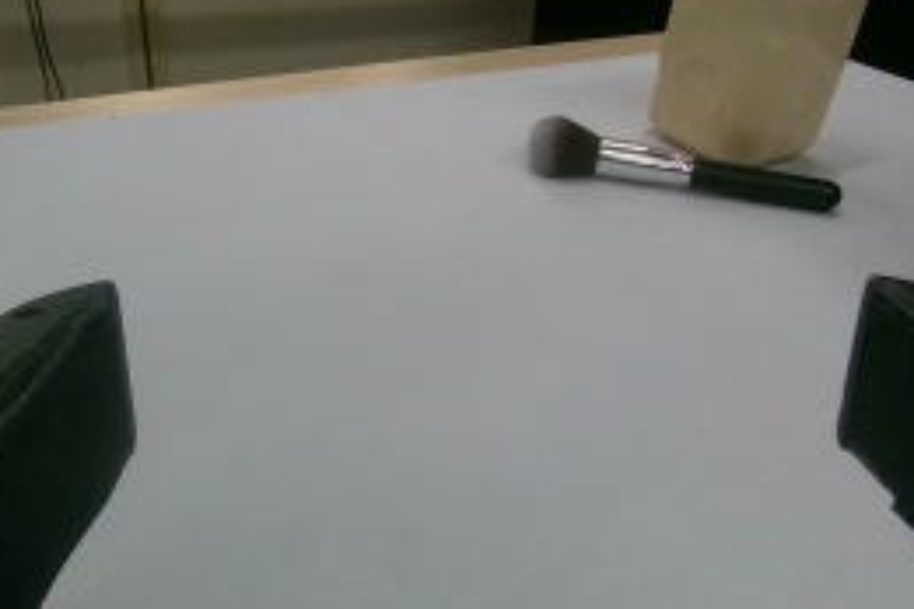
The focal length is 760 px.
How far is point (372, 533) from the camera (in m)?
0.211
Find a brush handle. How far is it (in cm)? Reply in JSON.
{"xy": [740, 180], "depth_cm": 40.1}
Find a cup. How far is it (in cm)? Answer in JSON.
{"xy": [768, 5], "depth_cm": 38.8}
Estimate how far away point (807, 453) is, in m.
0.250
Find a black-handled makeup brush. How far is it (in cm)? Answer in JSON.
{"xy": [572, 152], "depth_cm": 40.6}
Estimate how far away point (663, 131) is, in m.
0.466
